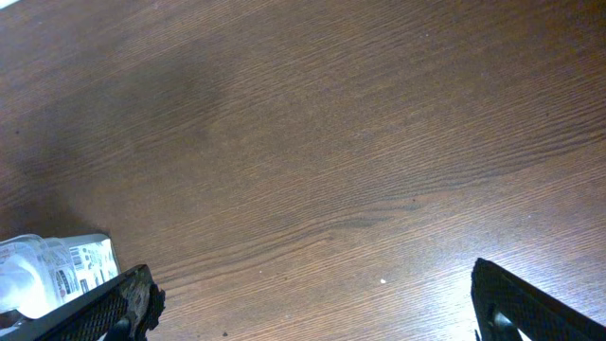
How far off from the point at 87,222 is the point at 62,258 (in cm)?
9.1

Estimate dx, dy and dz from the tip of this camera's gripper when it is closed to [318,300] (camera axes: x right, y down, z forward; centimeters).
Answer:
(2.0, 10.5, 23.2)

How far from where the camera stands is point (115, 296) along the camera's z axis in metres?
0.07

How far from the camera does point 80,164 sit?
1.217 feet

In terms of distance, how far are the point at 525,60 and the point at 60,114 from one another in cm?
54.1

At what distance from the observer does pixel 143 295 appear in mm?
83

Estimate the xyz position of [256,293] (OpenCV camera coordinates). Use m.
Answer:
(-0.048, 0.136, 0.336)

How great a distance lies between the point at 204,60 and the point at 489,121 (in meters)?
0.32

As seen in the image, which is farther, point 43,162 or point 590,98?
point 43,162

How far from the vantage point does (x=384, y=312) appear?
0.32 meters

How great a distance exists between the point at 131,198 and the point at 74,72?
17.8cm

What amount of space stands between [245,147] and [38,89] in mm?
283

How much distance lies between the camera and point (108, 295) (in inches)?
2.84

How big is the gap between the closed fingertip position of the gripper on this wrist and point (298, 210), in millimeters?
242

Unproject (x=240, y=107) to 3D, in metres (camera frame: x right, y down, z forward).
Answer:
(-0.068, -0.071, 0.352)

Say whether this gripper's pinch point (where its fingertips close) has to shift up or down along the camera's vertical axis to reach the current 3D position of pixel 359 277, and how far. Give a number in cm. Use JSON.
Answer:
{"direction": "down", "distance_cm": 7.9}

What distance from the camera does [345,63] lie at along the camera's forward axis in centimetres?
34.2

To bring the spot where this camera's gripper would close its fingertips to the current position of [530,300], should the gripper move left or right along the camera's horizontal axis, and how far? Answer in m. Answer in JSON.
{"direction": "right", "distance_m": 0.051}

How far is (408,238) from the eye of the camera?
32.1cm

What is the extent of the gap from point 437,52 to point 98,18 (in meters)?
0.41

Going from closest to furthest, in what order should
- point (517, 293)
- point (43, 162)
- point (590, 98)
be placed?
point (517, 293)
point (590, 98)
point (43, 162)

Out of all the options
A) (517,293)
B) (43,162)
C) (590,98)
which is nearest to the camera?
(517,293)

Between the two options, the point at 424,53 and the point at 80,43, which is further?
the point at 80,43

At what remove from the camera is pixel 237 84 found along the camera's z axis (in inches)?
13.96

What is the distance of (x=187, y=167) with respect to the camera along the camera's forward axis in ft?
1.16

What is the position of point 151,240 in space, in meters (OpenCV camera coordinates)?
(-0.171, 0.082, 0.354)
